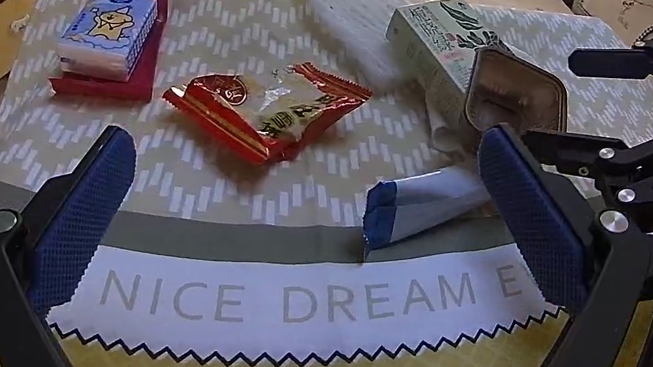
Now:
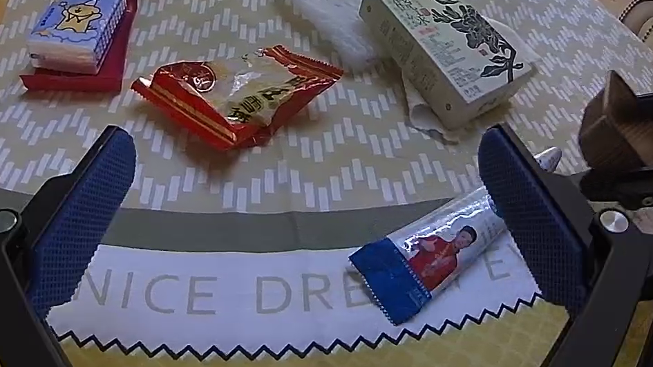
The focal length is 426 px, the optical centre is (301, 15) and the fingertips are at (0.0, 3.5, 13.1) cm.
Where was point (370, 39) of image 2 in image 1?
[395, 61]
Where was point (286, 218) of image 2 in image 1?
[312, 232]
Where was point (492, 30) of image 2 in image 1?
[513, 57]
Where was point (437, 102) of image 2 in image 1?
[458, 125]
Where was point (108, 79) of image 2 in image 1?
[138, 87]
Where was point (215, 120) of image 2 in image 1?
[248, 134]
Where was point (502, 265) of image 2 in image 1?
[515, 283]
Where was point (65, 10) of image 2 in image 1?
[97, 16]
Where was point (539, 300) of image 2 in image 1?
[548, 318]
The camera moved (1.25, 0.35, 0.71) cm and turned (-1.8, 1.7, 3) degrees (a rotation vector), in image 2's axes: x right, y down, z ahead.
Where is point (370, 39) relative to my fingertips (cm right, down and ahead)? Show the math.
Same point in image 1: (395, 61)
Lens distortion: too large to triangulate
Depth by eye ≈ 30.2 cm
Right of the camera = (x − centre x) × depth ÷ focal length = (370 − 301) × 30.2 ÷ 426 = 4.9 cm
Down from the camera = (y − centre y) × depth ÷ focal length = (39 − 15) × 30.2 ÷ 426 = 1.7 cm
Offset = (right, down, depth) − fingertips = (4.9, 1.7, 30.2) − (0.0, 3.5, 13.1) = (4.9, -1.8, 17.1) cm
Between the fingers? no
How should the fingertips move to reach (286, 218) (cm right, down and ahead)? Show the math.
Same point in image 1: (312, 232)
Lens distortion: too large to triangulate
Depth by eye ≈ 18.7 cm
Right of the camera ≈ -0.7 cm
Down from the camera ≈ 9.7 cm
Offset = (right, down, depth) − fingertips = (-0.7, 9.7, 18.7) − (0.0, 3.5, 13.1) = (-0.7, 6.2, 5.6) cm
Between the fingers? no
